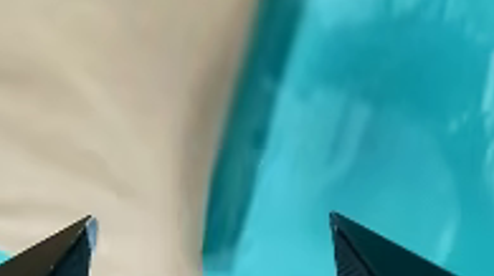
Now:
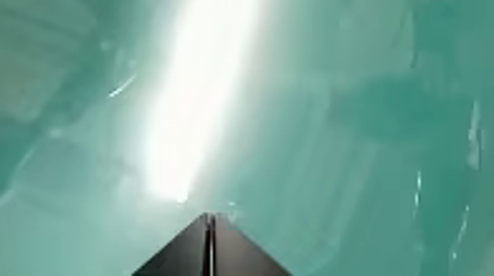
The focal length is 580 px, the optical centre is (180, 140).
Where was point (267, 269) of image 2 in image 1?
on the gripper
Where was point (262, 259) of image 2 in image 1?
on the gripper
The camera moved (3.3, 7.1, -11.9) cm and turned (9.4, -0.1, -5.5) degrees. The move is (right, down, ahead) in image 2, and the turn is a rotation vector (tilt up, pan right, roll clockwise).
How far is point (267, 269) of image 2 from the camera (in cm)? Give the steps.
Same point in image 1: it moves with the camera, so can't triangulate
Depth by eye ≈ 12.6 cm
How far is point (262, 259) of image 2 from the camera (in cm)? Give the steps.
Same point in image 1: it moves with the camera, so can't triangulate
Depth by eye ≈ 13.2 cm
